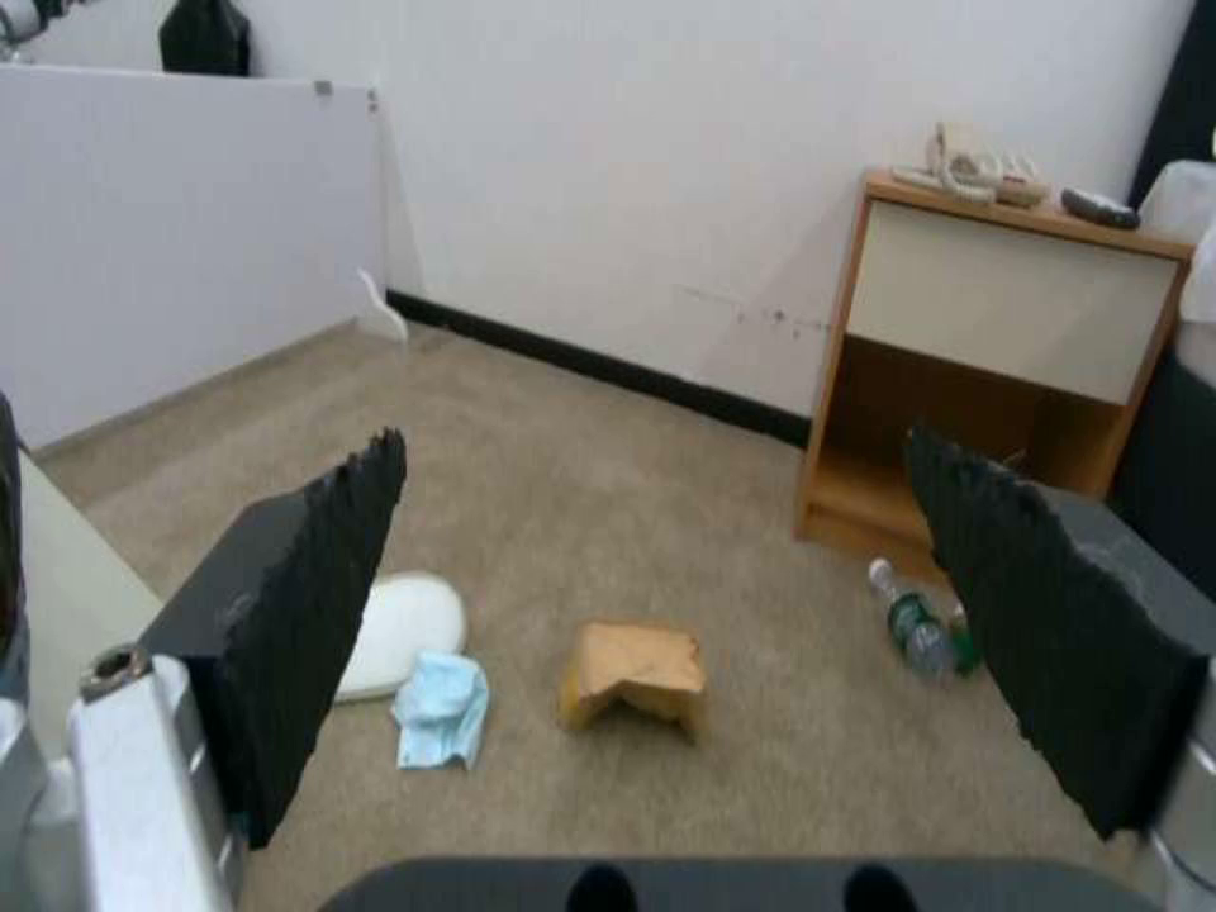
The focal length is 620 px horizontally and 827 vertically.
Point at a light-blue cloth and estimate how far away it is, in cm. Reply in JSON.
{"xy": [441, 704], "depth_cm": 64.1}
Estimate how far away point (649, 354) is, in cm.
135.9
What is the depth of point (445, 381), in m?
1.305
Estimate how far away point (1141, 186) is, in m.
0.969
